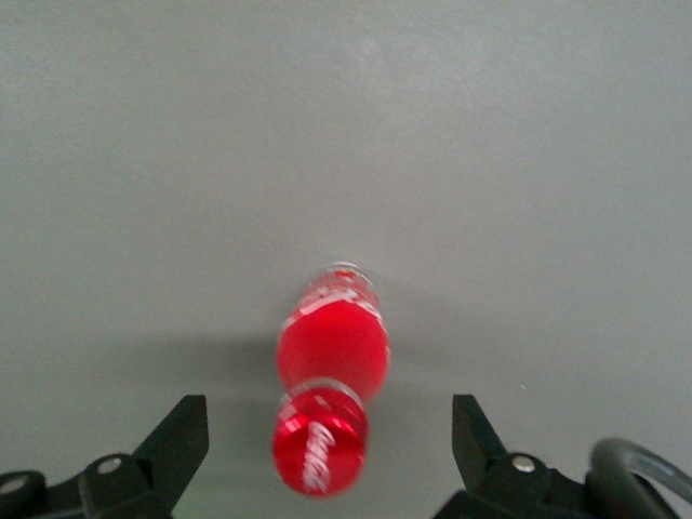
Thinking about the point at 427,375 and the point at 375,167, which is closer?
the point at 375,167

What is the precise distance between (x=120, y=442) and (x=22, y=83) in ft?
0.849

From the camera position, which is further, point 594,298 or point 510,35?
point 594,298

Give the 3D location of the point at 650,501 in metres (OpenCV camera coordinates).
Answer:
(0.060, 0.048, 0.083)

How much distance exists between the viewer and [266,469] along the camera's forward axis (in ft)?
1.029

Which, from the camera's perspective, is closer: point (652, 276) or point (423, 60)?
point (423, 60)

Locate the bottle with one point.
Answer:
[328,380]

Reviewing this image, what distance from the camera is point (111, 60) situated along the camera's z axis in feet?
0.884

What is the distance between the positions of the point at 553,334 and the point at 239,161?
0.255 m

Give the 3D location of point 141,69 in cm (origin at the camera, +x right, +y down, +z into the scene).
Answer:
(-13.8, -12.5, 27.1)

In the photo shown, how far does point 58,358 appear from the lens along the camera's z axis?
29.8cm

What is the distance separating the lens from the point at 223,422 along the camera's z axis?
0.307 metres

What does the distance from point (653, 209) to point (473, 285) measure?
13.7 cm

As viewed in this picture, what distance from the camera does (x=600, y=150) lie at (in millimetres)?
283

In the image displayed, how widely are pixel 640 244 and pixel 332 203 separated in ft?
0.724

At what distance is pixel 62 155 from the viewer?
0.913 ft

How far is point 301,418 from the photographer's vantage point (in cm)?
9.9

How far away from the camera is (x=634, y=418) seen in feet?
1.028
